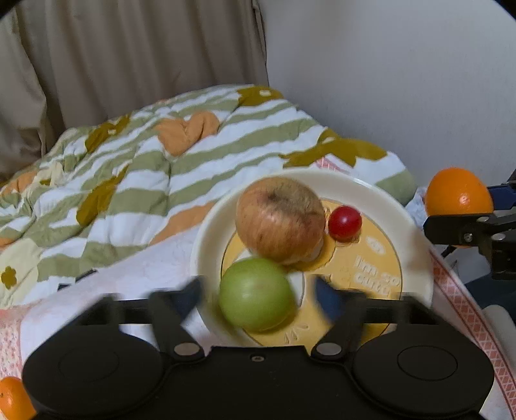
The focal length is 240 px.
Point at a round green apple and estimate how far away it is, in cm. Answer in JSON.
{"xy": [257, 298], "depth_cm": 14.5}
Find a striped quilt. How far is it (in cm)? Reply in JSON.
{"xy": [121, 185], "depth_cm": 51.7}
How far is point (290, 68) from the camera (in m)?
0.906
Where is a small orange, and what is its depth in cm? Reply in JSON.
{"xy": [455, 191], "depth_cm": 11.3}
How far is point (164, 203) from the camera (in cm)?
53.8
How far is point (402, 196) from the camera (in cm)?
42.0
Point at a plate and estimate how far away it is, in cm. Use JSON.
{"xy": [387, 263], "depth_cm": 19.8}
